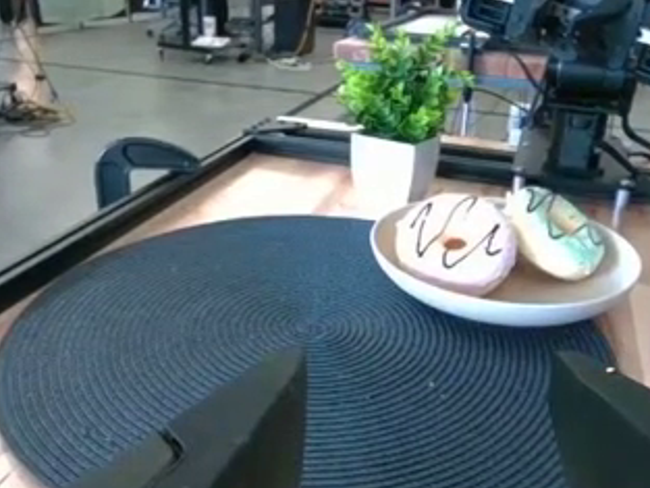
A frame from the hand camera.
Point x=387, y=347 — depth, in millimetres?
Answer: 424 millimetres.
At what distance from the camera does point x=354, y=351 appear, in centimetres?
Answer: 41.8 centimetres.
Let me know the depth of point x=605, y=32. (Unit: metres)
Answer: 0.500 metres.
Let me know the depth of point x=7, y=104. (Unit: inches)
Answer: 161.4 inches.
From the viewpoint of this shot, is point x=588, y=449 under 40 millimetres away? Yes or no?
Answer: No.
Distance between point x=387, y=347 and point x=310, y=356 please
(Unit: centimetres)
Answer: 5.0 centimetres.
